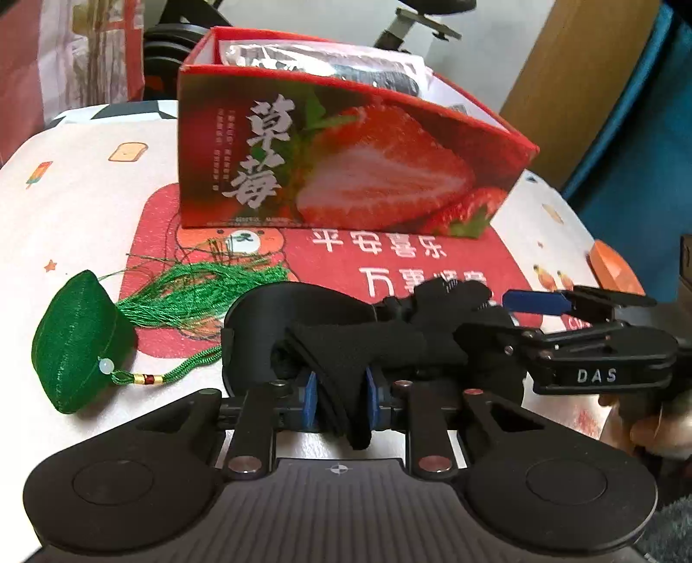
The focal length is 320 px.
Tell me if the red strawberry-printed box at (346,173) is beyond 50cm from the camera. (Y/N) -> N
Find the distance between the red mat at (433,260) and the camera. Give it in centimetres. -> Approx. 28.7cm
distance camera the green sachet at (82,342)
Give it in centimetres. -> Approx. 11.0cm
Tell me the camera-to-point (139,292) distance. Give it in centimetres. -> Approx. 17.8cm
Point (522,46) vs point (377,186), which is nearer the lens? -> Point (377,186)
